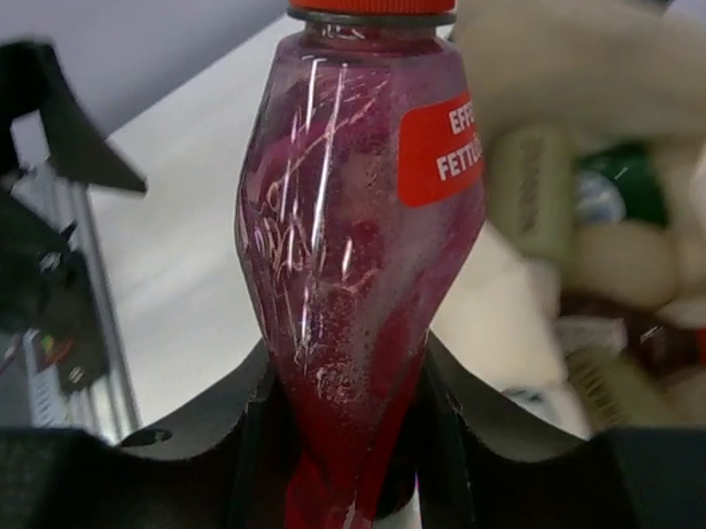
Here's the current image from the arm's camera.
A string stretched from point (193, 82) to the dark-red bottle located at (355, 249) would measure 810 mm.
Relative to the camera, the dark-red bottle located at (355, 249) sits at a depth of 80 mm.
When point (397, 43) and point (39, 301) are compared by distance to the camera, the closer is point (397, 43).
